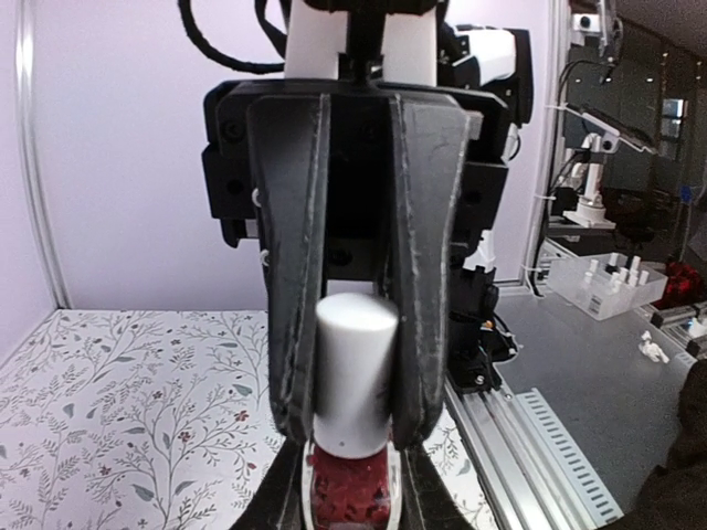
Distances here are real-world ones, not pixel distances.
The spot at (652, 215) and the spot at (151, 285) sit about 488.7 centimetres from each other.
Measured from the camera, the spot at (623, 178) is 357.9 centimetres away.
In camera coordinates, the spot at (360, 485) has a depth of 6.8 centimetres.
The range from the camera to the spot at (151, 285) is 68.1 centimetres.
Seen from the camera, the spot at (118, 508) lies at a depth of 27.2 centimetres.
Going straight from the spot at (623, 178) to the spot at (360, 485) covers 488.0 centimetres.
